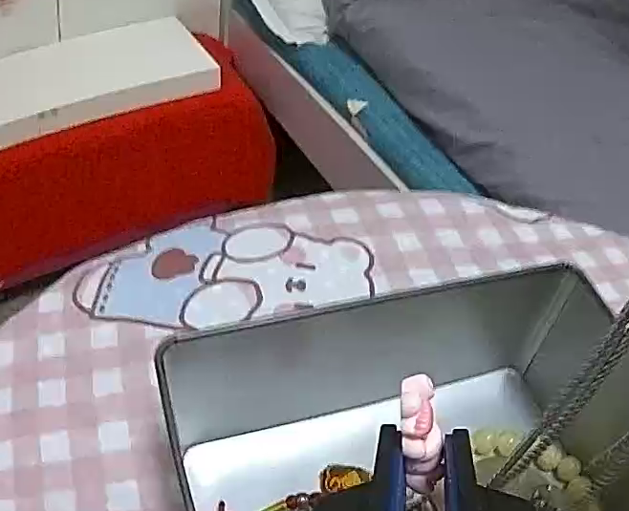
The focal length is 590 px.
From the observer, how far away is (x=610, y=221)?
2.179ft

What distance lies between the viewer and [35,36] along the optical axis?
110.6cm

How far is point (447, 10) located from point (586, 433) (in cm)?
98.9

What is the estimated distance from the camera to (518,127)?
785 millimetres

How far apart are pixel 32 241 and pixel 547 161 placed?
87.5 cm

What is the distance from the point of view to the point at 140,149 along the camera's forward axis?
3.326 ft

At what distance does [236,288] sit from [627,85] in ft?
3.067

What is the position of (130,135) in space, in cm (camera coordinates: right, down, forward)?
(-32.6, -21.0, 98.6)

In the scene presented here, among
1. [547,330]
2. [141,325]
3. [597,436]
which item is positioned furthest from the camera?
[141,325]

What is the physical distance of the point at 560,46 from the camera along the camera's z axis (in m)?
0.989

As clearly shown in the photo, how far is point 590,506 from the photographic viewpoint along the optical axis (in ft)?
0.603

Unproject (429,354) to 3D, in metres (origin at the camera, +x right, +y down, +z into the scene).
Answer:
(0.040, 0.035, 0.205)

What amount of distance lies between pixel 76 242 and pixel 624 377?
3.458 feet

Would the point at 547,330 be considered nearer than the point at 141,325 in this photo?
Yes

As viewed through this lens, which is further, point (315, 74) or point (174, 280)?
point (315, 74)

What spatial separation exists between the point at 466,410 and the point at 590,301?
0.069 metres

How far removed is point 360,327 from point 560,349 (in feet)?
0.265

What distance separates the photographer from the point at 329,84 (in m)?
0.986

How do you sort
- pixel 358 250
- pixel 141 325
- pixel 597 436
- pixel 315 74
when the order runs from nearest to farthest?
pixel 597 436 → pixel 141 325 → pixel 358 250 → pixel 315 74

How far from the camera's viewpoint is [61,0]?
3.561 feet

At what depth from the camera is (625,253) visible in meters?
0.302

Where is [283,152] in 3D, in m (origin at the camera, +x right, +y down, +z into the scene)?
(-0.070, -0.221, 1.262)

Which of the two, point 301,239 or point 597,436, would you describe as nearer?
point 597,436
